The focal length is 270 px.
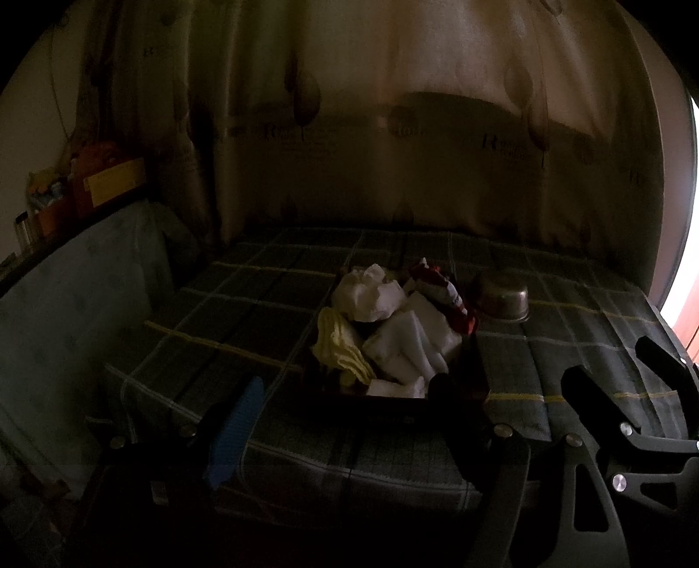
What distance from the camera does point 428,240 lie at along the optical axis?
60.7cm

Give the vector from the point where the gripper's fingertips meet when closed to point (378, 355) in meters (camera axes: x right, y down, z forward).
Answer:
(0.032, 0.024, 0.144)

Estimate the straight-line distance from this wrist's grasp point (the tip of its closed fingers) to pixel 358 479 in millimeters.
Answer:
149

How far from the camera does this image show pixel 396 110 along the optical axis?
1.608 feet

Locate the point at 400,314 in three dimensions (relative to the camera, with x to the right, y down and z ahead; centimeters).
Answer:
(5.4, 1.6, 27.6)

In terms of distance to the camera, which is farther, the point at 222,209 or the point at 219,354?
the point at 222,209

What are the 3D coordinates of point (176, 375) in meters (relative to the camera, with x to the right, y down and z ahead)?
(-0.232, 0.103, 0.301)

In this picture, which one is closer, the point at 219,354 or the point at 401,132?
the point at 219,354

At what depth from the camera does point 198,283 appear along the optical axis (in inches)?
19.38

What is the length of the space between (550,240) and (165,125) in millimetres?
1129

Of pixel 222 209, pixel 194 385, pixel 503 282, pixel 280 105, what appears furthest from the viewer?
pixel 222 209

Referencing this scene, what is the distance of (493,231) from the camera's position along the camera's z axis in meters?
0.611

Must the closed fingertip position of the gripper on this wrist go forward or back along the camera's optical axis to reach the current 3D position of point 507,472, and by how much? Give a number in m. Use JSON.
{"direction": "back", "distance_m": 0.079}

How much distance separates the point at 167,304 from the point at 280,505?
0.419m

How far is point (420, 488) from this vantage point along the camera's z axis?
0.631 ft

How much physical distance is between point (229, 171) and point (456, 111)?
22.78 inches

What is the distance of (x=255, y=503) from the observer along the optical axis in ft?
0.595

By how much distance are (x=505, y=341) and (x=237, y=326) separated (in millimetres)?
396

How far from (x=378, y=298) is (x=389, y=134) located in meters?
0.454

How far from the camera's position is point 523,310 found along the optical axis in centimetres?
37.8

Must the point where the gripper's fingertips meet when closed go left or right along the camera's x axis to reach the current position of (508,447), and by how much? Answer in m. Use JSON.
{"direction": "right", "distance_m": 0.047}

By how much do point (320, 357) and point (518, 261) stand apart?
1.697ft

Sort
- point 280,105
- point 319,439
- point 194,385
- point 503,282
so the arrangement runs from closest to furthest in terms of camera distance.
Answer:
point 319,439, point 194,385, point 503,282, point 280,105

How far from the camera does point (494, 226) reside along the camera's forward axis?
1.982 feet

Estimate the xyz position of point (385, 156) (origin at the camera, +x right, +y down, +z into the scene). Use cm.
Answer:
(8.5, -32.6, 55.4)

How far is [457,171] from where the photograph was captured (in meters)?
0.550

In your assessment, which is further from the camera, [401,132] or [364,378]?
[401,132]
